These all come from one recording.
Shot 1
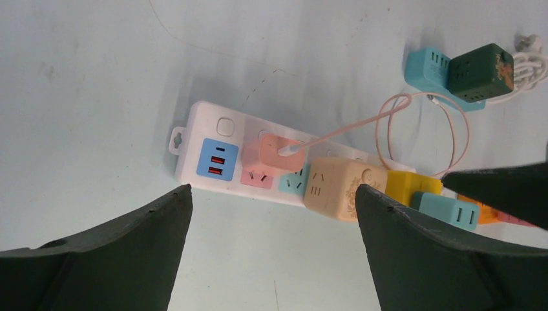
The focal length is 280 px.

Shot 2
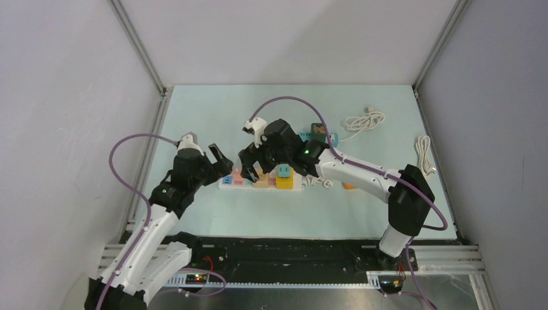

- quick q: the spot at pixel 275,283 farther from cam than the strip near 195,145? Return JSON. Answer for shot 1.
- {"result": true}
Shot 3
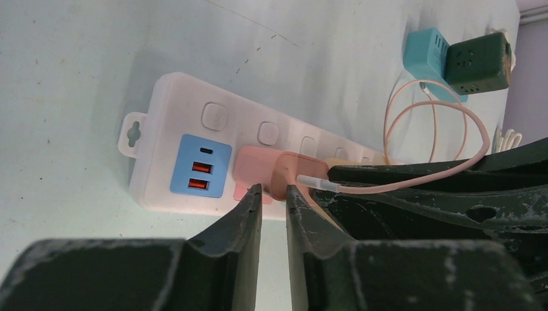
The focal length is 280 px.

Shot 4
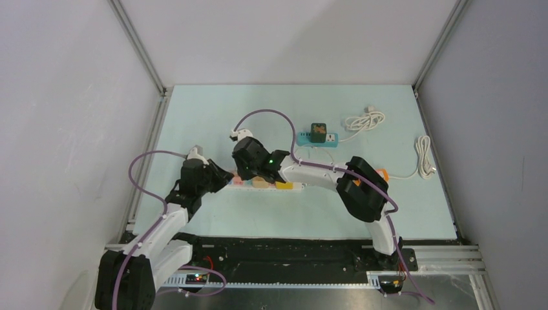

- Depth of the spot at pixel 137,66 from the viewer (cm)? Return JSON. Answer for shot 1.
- {"result_cm": 25.4}
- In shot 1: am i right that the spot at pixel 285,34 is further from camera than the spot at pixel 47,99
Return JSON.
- {"result": true}
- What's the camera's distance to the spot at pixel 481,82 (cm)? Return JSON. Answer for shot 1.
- {"result_cm": 36.1}
